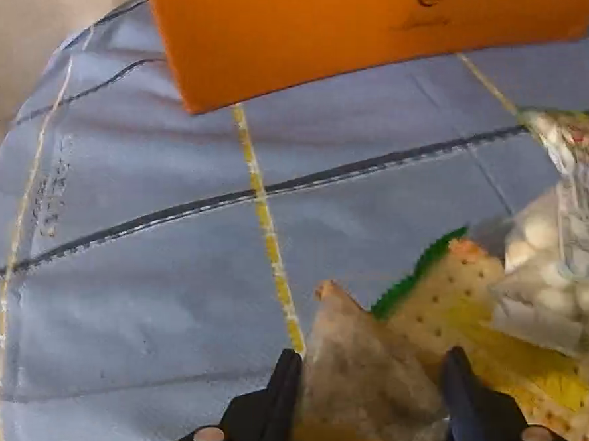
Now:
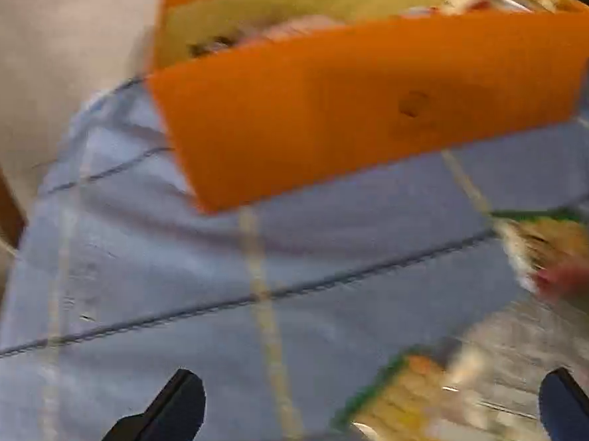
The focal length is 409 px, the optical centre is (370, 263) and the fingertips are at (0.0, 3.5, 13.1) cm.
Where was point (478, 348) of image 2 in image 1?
[542, 216]
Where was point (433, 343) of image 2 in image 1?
[475, 235]
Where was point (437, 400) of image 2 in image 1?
[501, 280]
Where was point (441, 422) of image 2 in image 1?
[509, 306]
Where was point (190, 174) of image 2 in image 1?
[177, 68]
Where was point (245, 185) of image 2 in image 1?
[240, 79]
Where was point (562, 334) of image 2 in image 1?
out of view
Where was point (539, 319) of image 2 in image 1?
out of view
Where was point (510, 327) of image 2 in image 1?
[576, 190]
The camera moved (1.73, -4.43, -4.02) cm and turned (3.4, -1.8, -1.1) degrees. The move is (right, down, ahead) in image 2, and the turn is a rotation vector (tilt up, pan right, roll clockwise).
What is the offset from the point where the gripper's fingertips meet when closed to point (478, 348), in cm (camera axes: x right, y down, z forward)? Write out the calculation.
In image 1: (542, 216)
Lens distortion: noticeable, but triangulation still works here
Without the rotation = (542, 216) rotated by (-3.4, 1.8, 1.1) degrees = (557, 243)
Shift in y = 243 - 348 = -105 px
Pixels from centre = 243 - 263 = -20 px
Depth = (focal length × move down - pixels from centre × move ahead) / shift = (409 × (-4.43) - (-20) × (-4.02)) / (-105) = (-1811.87 - 80.4) / (-105) = -1892.27 / (-105) = 18.0 cm
Right of the camera ≈ 4.9 cm
Down from the camera ≈ 3.9 cm
From the fingertips = (right, down, depth) - fingertips = (4.9, 3.9, 18.0) - (0.0, 3.5, 13.1) = (4.9, 0.4, 4.9) cm
Between the fingers? no
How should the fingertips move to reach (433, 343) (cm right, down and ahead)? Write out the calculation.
In image 1: (475, 235)
Lens distortion: small
Without the rotation = (475, 235) rotated by (-3.4, 1.8, 1.1) degrees = (489, 261)
Shift in y = 261 - 343 = -82 px
Pixels from centre = 261 - 263 = -2 px
Depth = (focal length × move down - pixels from centre × move ahead) / shift = (409 × (-4.43) - (-2) × (-4.02)) / (-82) = (-1811.87 - 8.04) / (-82) = -1819.91 / (-82) = 22.2 cm
Right of the camera = (x - centre x) × depth / focal length = (433 - 370) × 22.2 / 409 = 3.4 cm
Down from the camera = (y - centre y) × depth / focal length = (343 - 263) × 22.2 / 409 = 4.3 cm
From the fingertips = (right, down, depth) - fingertips = (3.4, 4.3, 22.2) - (0.0, 3.5, 13.1) = (3.4, 0.8, 9.1) cm
Between the fingers? no
